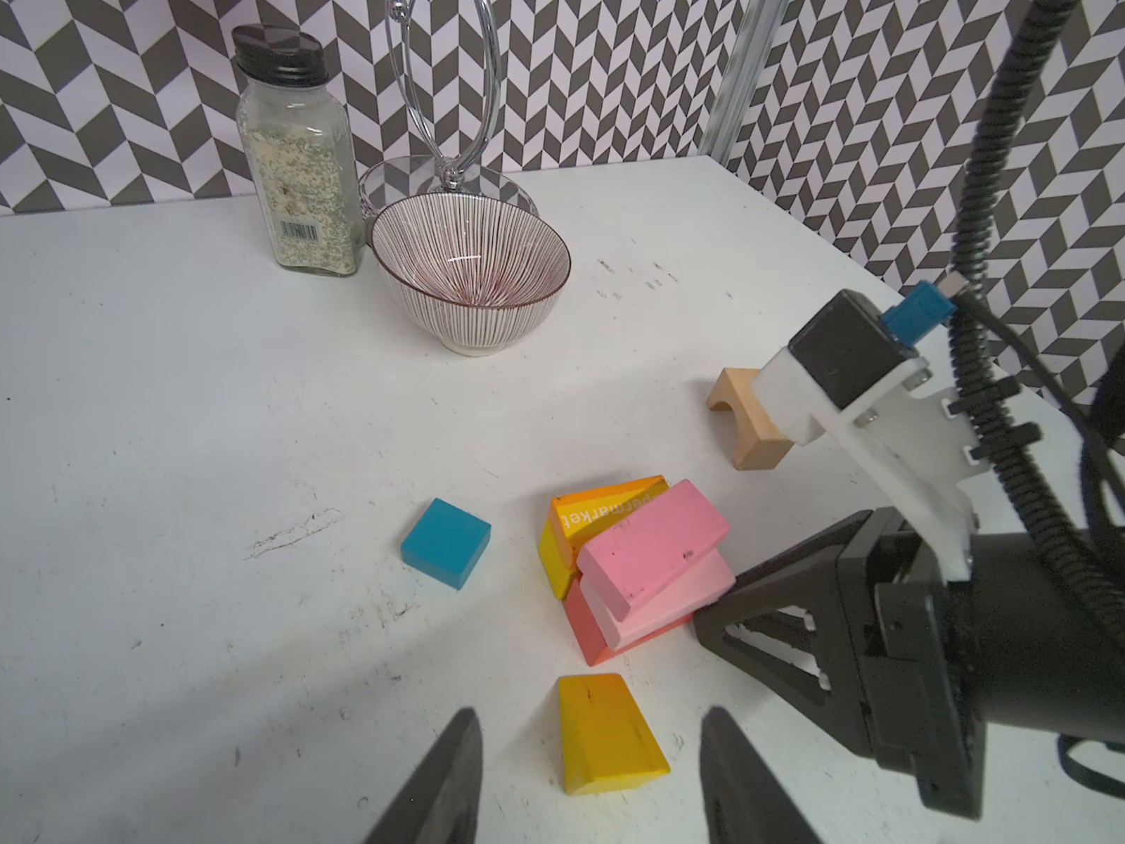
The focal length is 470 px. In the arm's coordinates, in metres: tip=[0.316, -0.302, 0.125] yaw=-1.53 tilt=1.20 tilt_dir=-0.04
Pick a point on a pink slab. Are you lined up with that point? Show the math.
Pink slab: at (655, 545)
Where the gripper would land, going straight down: (525, 816)
Gap right in the image ≈ 0.040 m
Gap up in the image ≈ 0.076 m
Image right, in the arm's axes = (cos(yaw), sin(yaw)) = (cos(-1.53), sin(-1.53)) = (0.041, -0.999)
Image up, in the arm's axes = (-sin(yaw), cos(yaw)) = (0.999, 0.041)
Move = gap right × image right + gap up × image up = 0.040 × (0.041, -0.999) + 0.076 × (0.999, 0.041) = (0.078, -0.037) m
New position = tip + move = (0.316, -0.302) + (0.078, -0.037) = (0.394, -0.339) m
Length of the move = √(0.078² + (-0.037)²) = 0.086 m
Lined up (within 0.02 m)? 0.086 ≥ 0.02, so no
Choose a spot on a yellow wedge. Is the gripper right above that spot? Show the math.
Yellow wedge: at (607, 731)
Where the gripper would land, going straight down: (525, 816)
Gap right in the image ≈ 0.025 m
Gap up in the image ≈ 0.021 m
Image right, in the arm's axes = (cos(yaw), sin(yaw)) = (cos(-1.53), sin(-1.53)) = (0.041, -0.999)
Image up, in the arm's axes = (-sin(yaw), cos(yaw)) = (0.999, 0.041)
Move = gap right × image right + gap up × image up = 0.025 × (0.041, -0.999) + 0.021 × (0.999, 0.041) = (0.022, -0.024) m
New position = tip + move = (0.316, -0.302) + (0.022, -0.024) = (0.338, -0.326) m
Length of the move = √(0.022² + (-0.024)²) = 0.033 m
Lined up (within 0.02 m)? 0.033 ≥ 0.02, so no
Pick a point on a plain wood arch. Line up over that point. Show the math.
Plain wood arch: at (751, 430)
Where the gripper would land, going straight down: (525, 816)
Gap right in the image ≈ 0.122 m
Gap up in the image ≈ 0.181 m
Image right, in the arm's axes = (cos(yaw), sin(yaw)) = (cos(-1.53), sin(-1.53)) = (0.041, -0.999)
Image up, in the arm's axes = (-sin(yaw), cos(yaw)) = (0.999, 0.041)
Move = gap right × image right + gap up × image up = 0.122 × (0.041, -0.999) + 0.181 × (0.999, 0.041) = (0.186, -0.114) m
New position = tip + move = (0.316, -0.302) + (0.186, -0.114) = (0.502, -0.416) m
Length of the move = √(0.186² + (-0.114)²) = 0.218 m
Lined up already (within 0.02 m)? 0.218 ≥ 0.02, so no
